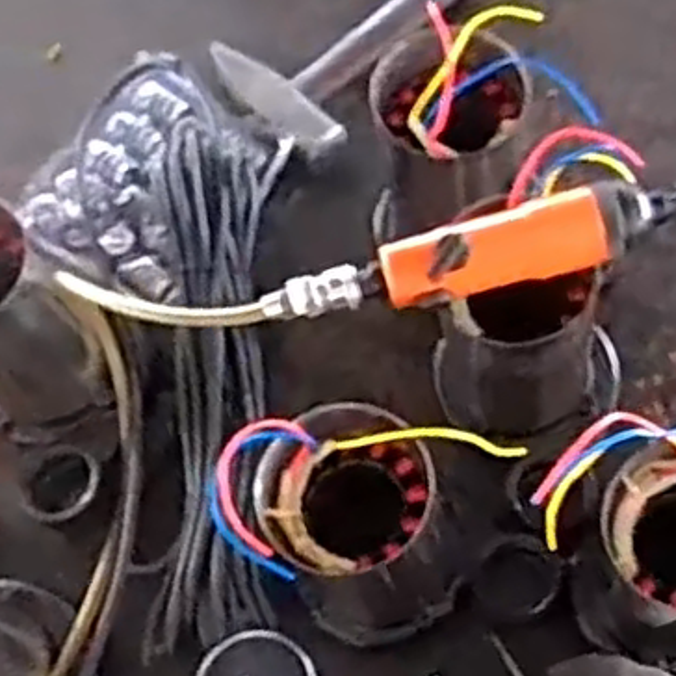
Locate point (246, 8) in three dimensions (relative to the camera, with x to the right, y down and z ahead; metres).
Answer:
(-0.070, -0.261, 0.957)

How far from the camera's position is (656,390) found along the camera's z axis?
763 mm

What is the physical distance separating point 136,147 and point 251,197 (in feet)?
0.406

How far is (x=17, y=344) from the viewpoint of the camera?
749 millimetres

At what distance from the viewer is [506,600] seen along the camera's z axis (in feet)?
2.263

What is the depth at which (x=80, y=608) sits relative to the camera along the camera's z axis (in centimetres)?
72.1

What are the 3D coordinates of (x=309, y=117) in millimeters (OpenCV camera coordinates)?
(-18, -158, 857)

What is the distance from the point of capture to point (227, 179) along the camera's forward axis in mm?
799

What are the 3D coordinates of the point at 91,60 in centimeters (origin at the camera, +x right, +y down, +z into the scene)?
(-19.8, -22.4, 99.0)

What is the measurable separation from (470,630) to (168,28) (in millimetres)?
564

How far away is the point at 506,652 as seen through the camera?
0.685m

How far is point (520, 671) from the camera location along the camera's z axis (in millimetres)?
680

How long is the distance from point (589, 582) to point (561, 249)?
0.212 m

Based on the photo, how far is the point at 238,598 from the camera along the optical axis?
0.701 metres

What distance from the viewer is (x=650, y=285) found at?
778mm
